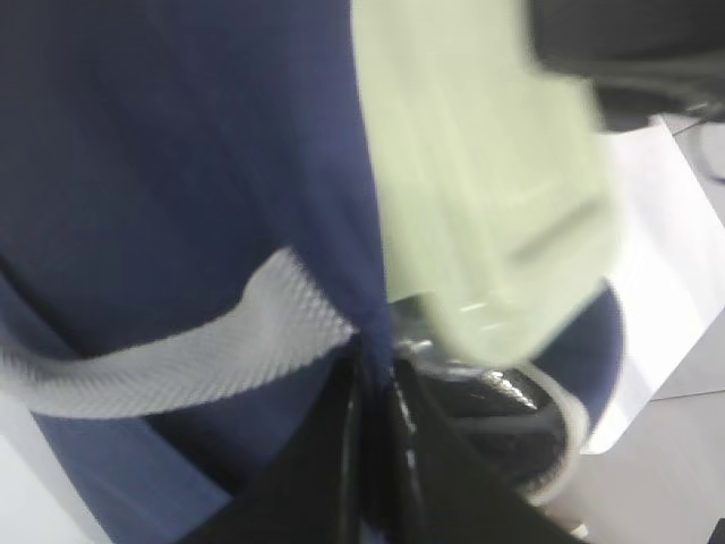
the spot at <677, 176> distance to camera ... 688 mm
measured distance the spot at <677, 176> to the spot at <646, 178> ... 81 mm
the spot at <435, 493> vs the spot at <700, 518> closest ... the spot at <435, 493>
